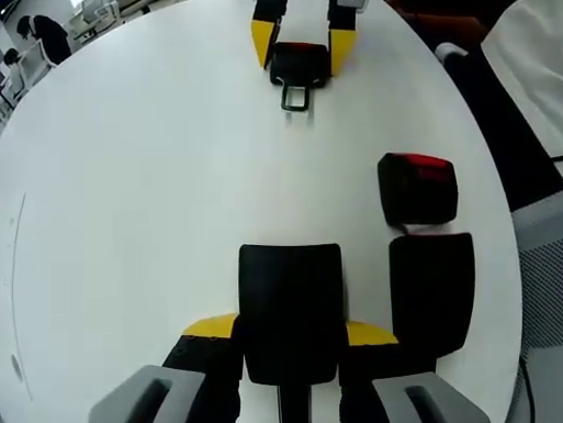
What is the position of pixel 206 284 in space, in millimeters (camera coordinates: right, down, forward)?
(-45, 44, 130)

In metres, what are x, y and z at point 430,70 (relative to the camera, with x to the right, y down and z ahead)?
(0.179, -0.169, 0.198)

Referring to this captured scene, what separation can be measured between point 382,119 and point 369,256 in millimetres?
114

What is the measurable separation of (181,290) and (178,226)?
0.041 meters

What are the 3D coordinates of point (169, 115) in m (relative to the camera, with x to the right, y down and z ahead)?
(-0.098, -0.083, 0.173)

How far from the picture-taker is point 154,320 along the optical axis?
12.0 cm

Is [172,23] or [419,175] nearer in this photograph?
[419,175]

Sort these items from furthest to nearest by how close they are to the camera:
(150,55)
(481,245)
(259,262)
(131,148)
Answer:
(150,55), (131,148), (481,245), (259,262)

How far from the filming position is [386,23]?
0.236 metres

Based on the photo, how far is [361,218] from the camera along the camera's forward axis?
0.142 metres

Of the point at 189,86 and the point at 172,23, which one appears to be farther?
the point at 172,23

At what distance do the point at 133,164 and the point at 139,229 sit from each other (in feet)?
0.188

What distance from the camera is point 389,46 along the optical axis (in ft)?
0.688

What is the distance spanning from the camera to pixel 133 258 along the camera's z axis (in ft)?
0.439

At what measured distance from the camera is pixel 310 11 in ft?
0.784

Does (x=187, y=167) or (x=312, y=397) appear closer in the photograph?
(x=312, y=397)

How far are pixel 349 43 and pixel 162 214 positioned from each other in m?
0.198

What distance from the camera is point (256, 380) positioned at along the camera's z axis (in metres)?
0.086

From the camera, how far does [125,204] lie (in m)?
0.147

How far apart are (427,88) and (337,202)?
178 mm

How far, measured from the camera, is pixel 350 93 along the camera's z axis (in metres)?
0.178

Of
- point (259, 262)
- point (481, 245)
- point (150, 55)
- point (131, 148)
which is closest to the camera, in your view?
point (259, 262)

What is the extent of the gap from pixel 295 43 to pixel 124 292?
240mm
